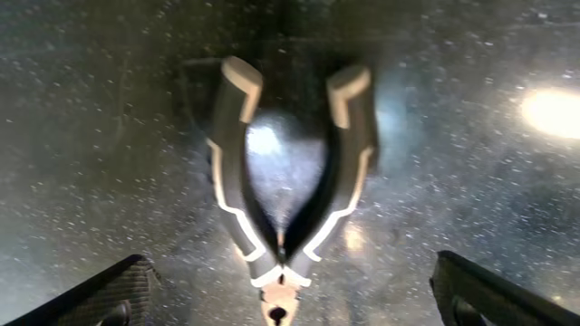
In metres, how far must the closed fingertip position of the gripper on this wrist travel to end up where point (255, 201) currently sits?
0.035

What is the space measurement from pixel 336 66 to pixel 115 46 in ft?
0.237

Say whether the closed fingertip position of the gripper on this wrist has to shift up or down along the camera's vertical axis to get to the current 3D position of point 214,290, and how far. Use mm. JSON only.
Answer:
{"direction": "down", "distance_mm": 31}

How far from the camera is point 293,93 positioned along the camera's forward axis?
0.104 m

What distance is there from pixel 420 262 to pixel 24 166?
182 millimetres

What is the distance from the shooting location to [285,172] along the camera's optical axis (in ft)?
0.393

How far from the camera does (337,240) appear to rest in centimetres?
14.0

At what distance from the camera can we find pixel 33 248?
13.3 cm

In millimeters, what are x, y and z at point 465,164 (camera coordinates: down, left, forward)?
(0, -76, 123)

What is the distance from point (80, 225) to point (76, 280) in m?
0.038

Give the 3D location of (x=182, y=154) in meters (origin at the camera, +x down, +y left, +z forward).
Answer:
(-0.004, 0.039, 0.114)

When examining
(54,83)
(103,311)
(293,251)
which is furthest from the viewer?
(293,251)

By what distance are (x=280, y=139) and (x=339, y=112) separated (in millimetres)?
29

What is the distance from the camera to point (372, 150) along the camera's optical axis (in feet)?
0.383

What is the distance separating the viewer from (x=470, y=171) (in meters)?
0.125

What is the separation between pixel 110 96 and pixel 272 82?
0.056m

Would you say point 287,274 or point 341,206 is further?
point 287,274

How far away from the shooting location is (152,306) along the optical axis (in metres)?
0.158

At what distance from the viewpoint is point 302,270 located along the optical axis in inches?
4.96

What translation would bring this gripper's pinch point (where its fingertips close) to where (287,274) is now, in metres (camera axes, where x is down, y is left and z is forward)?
(0.014, -0.001, 0.035)

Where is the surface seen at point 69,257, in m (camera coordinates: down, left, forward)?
(0.044, 0.101, 0.137)

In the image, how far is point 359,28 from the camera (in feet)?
0.310

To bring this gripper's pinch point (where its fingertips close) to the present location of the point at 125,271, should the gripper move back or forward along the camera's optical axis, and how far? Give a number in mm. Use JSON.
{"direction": "back", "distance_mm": 19}

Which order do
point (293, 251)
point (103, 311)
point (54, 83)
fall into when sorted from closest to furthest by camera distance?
point (103, 311) → point (54, 83) → point (293, 251)

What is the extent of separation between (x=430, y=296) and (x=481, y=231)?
0.164 ft

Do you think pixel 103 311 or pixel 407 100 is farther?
pixel 407 100

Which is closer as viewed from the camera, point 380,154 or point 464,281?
point 464,281
